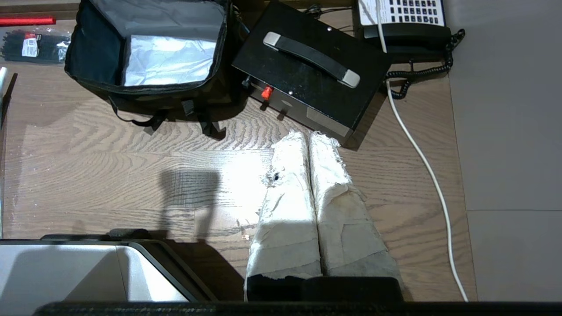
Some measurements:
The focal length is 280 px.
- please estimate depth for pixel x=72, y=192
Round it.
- 66 cm.
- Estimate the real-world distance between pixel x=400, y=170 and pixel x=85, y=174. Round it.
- 74 cm.
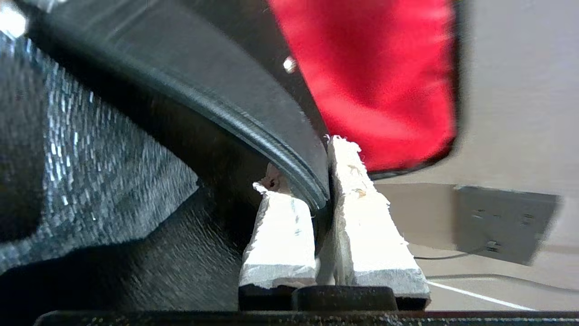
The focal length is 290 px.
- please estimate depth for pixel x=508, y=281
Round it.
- 48 cm.
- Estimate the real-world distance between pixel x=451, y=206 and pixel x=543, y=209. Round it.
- 9 cm.
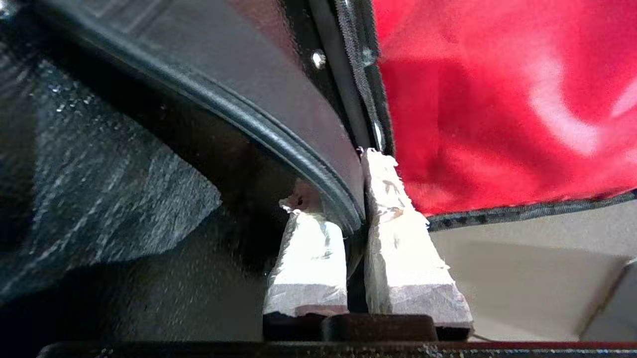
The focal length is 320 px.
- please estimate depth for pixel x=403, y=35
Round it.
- 16 cm.
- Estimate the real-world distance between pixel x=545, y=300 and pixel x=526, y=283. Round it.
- 4 cm.
